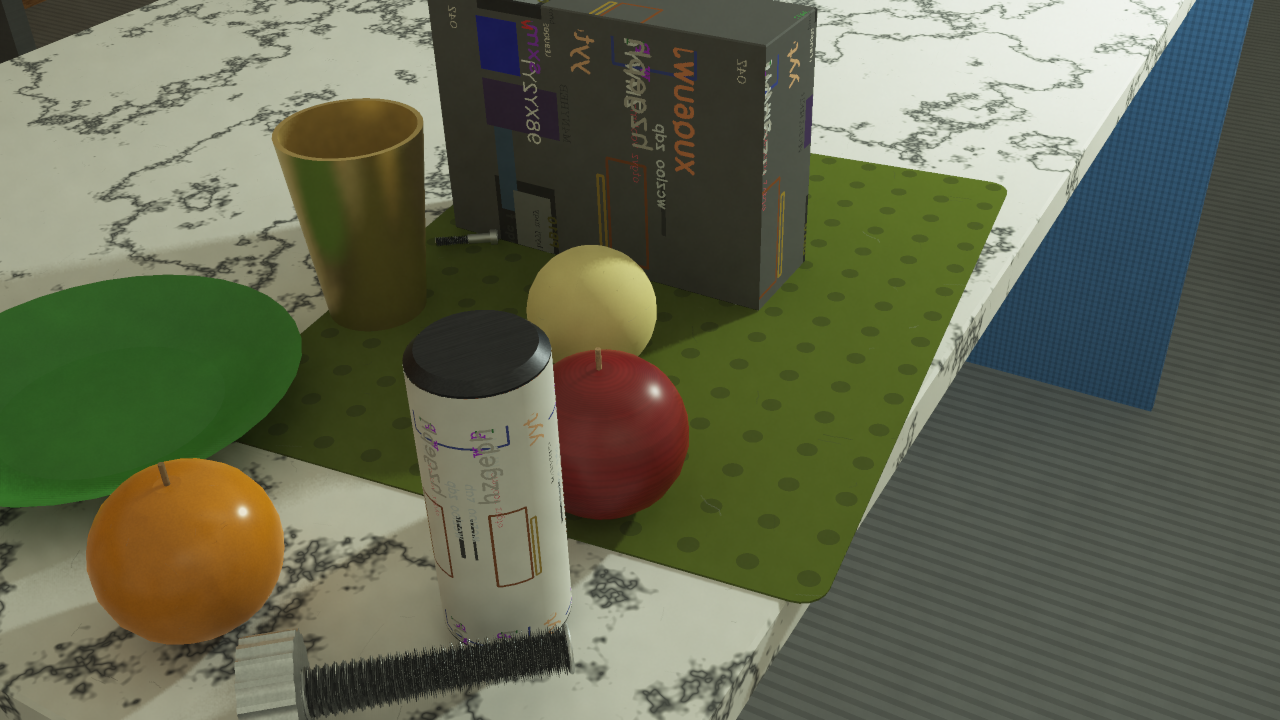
- the cup at (360,206) depth from viewpoint: 66 centimeters
- camera range to the box at (635,132): 69 centimeters
- the ball at (593,302) z distance from camera: 62 centimeters
- which farther the plate at (133,380) vs the spot at pixel (1270,148): The spot at pixel (1270,148)
- camera depth of the spot at pixel (375,631): 52 centimeters
- closer to viewer the spot at pixel (381,179) vs the spot at pixel (436,216): The spot at pixel (381,179)
